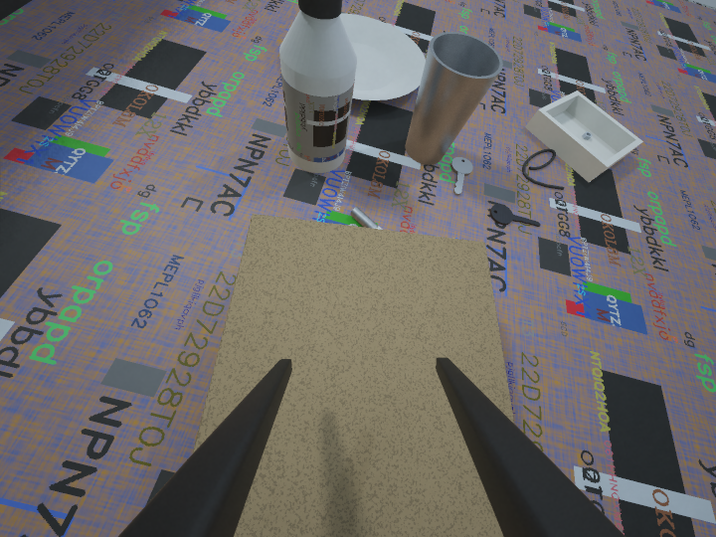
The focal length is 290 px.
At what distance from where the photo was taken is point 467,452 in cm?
14.8

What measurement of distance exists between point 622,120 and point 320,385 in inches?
22.48

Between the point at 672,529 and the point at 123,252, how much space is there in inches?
18.61

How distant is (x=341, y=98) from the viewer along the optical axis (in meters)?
0.242

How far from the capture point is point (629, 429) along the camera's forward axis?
241mm

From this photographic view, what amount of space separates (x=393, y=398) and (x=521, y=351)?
161 millimetres

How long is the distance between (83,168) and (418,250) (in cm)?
31.4

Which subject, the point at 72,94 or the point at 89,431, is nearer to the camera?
the point at 89,431

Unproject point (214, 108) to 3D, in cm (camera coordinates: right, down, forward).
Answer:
(-16.0, -17.8, 32.6)

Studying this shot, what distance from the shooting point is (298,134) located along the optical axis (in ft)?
0.886

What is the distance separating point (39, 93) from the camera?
0.300m

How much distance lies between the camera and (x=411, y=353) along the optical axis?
0.166 m

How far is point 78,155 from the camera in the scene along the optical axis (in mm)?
276

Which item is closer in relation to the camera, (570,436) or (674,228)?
(570,436)

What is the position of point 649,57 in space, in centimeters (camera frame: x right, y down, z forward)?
(53.4, -38.7, 53.6)

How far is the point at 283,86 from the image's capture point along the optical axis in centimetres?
24.2

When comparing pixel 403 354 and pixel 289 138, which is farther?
pixel 289 138
